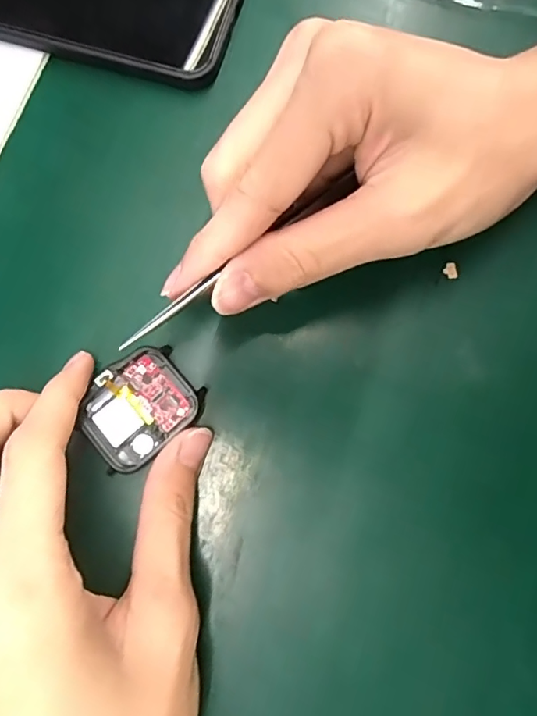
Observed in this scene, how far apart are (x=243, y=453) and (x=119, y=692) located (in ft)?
0.289

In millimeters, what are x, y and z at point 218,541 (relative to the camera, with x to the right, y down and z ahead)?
(-20, 70, 208)

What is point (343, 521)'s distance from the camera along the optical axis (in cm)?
21.6

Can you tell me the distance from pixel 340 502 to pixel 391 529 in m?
0.022

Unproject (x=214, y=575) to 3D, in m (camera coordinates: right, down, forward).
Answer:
(-0.021, 0.081, 0.205)

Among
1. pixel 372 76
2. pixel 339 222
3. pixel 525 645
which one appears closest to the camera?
pixel 372 76

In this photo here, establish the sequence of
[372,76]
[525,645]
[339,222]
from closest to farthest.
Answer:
1. [372,76]
2. [339,222]
3. [525,645]

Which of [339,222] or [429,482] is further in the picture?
[429,482]

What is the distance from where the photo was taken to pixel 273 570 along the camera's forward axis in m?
0.210

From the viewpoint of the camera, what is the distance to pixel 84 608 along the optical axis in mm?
159

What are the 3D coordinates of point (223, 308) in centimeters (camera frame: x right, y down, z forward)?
(-1.6, -1.8, 18.4)

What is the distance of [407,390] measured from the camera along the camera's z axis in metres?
0.226

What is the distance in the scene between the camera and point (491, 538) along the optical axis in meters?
0.217

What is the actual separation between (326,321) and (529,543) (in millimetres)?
114

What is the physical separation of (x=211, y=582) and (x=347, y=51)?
0.610ft

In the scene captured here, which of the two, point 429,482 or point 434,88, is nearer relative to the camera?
point 434,88

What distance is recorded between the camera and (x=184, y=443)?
0.201m

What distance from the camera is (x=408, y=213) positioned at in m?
0.167

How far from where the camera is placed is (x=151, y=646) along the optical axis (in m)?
0.173

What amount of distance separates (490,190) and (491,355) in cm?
7.7

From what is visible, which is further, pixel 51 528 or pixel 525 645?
pixel 525 645

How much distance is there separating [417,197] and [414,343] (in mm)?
75

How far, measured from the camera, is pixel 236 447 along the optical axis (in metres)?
0.217
